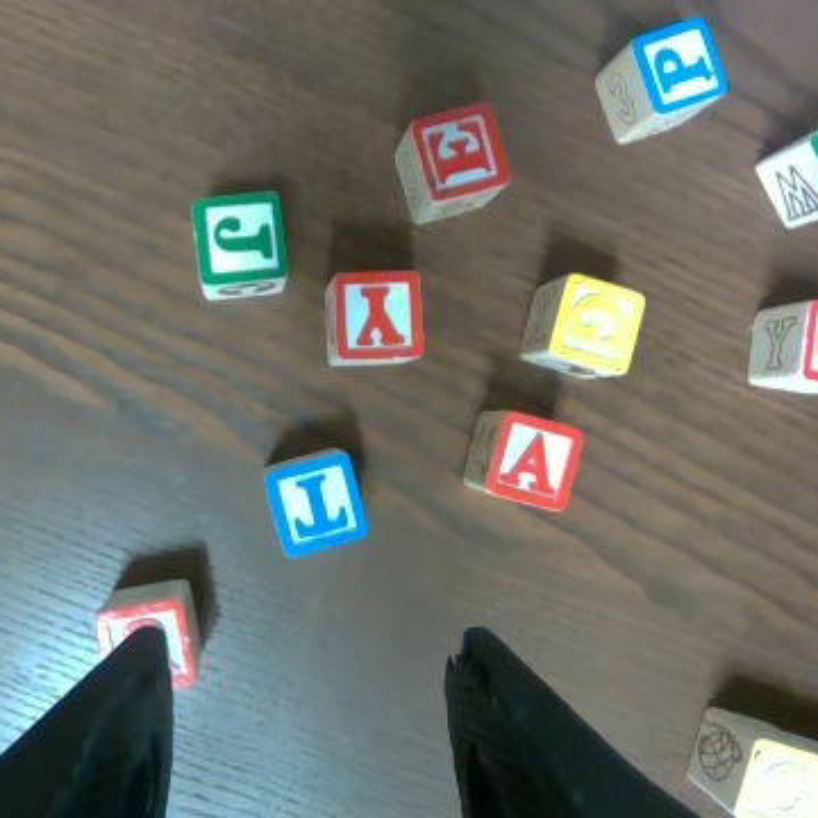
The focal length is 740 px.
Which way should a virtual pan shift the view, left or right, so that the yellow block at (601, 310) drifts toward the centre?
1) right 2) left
1) right
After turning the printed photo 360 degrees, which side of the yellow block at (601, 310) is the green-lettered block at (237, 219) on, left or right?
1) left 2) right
1) left
